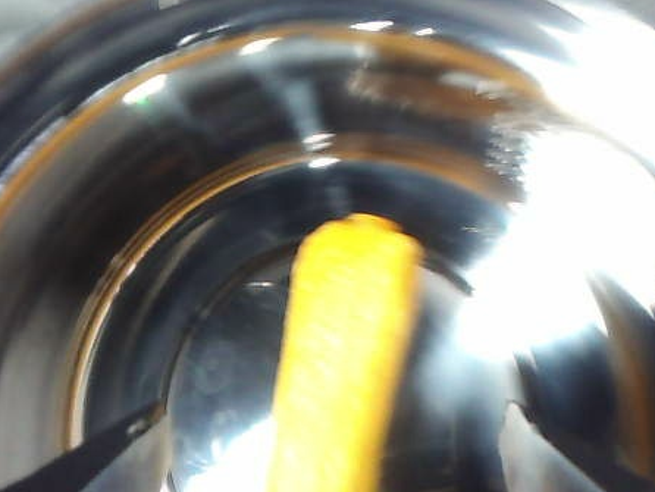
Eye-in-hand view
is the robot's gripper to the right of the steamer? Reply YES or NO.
YES
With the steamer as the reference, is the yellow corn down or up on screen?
down
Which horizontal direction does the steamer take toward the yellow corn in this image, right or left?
right
